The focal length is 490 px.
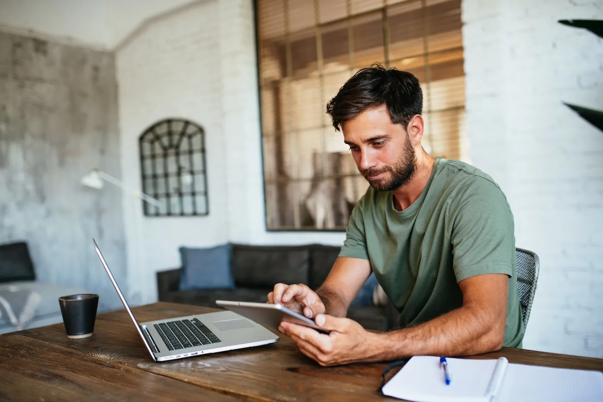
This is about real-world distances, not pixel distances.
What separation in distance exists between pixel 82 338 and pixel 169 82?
424 centimetres

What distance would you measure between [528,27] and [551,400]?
273 centimetres

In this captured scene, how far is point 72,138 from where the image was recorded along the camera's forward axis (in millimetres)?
5445

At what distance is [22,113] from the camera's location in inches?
198

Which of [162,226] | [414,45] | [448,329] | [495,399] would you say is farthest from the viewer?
[162,226]

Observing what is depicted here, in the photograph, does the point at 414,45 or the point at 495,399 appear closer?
the point at 495,399

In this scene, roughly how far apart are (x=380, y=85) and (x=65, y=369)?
45.5 inches

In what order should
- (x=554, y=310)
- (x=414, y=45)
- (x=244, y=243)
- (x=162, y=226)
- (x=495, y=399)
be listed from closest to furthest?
(x=495, y=399) < (x=554, y=310) < (x=414, y=45) < (x=244, y=243) < (x=162, y=226)

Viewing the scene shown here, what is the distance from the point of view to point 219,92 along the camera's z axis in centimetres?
488

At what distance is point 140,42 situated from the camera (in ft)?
18.3

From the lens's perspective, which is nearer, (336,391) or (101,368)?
(336,391)

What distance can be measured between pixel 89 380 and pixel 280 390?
0.45 metres

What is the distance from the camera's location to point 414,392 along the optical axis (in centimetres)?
90

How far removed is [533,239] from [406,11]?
73.0 inches

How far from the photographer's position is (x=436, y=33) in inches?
137

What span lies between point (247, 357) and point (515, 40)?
2.70 meters

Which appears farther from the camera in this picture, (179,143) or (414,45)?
(179,143)

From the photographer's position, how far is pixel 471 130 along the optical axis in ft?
10.1

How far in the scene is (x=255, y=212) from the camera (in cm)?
448

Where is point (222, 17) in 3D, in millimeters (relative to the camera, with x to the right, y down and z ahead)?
(-711, -1650, 4449)

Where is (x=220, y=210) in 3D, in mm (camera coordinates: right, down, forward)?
(-809, 91, 4953)

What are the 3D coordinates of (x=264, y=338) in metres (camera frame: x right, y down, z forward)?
(-0.10, 0.36, 1.31)

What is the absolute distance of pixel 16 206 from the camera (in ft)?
16.3
